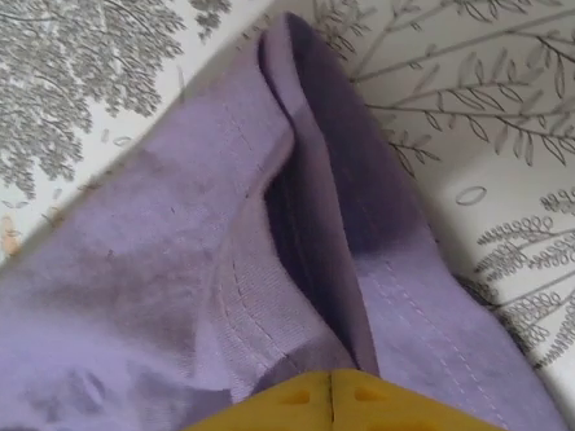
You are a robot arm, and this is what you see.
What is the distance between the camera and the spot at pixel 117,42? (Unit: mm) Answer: 181 millimeters
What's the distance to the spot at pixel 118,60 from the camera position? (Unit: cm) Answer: 18.3 centimeters
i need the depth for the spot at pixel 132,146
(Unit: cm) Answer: 19.1 centimeters
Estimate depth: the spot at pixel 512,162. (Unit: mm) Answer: 117 millimeters
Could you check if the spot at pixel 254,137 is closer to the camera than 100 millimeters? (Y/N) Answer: N
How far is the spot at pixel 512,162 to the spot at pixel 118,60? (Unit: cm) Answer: 13.8 centimeters
